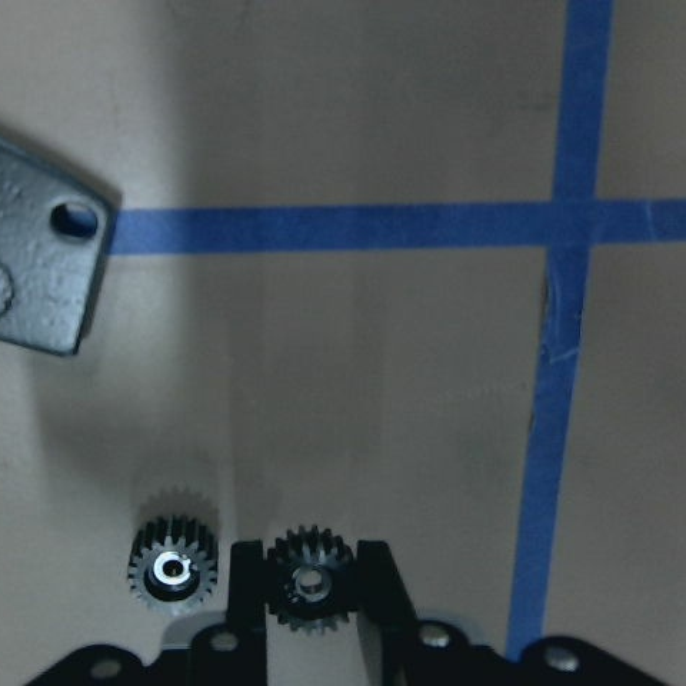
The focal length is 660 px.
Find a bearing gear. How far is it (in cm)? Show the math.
Pixel: (173, 553)
Edge pixels: (172, 516), (172, 615)
Apparent size = 615 − 516 = 99 px
Real size ≈ 2.4 cm
Distance from the camera = focal length × real size / apparent size = 660 × 2.4 / 99 = 16.0 cm
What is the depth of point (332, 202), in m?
0.144
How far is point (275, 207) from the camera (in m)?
0.143
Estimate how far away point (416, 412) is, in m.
0.160
